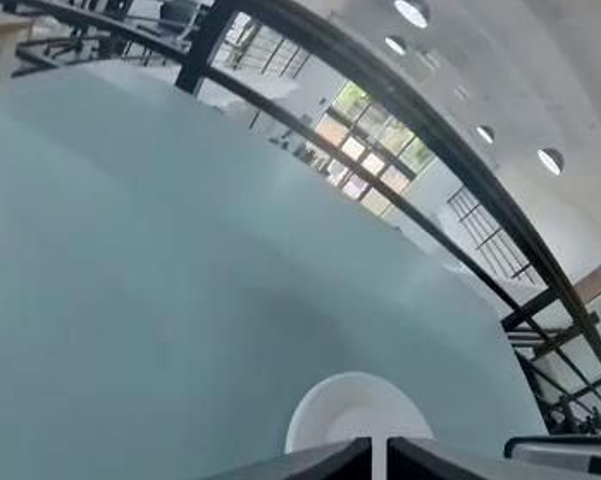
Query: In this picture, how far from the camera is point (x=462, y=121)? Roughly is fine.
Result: The depth is 608 cm.
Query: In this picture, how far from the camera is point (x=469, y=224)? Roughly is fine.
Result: The depth is 610 cm.
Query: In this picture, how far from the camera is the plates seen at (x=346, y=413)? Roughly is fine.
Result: The depth is 19 cm.
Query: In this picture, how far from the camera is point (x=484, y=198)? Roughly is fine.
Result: The depth is 65 cm.
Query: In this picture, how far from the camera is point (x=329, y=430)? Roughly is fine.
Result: The depth is 17 cm.
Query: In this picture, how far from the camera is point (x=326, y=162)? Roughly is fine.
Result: The depth is 835 cm.
